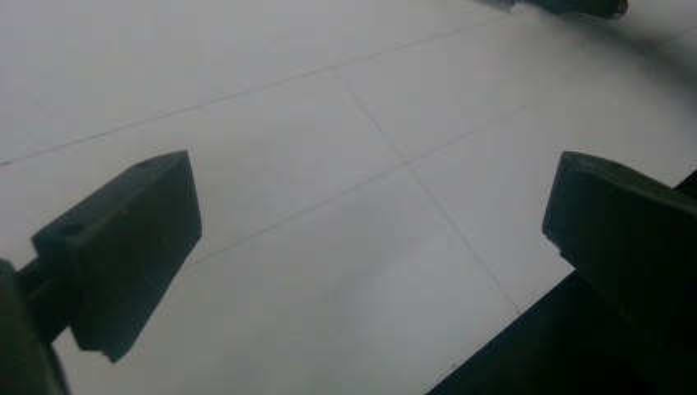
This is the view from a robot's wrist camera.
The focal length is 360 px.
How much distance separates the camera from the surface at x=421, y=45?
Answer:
Approximately 29.0 cm.
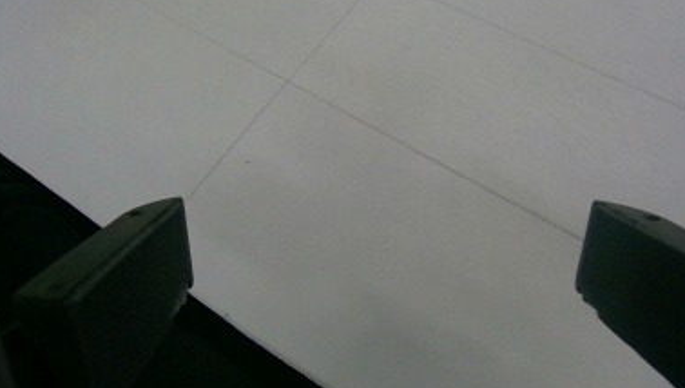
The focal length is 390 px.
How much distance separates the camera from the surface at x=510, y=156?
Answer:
Approximately 18.7 cm.
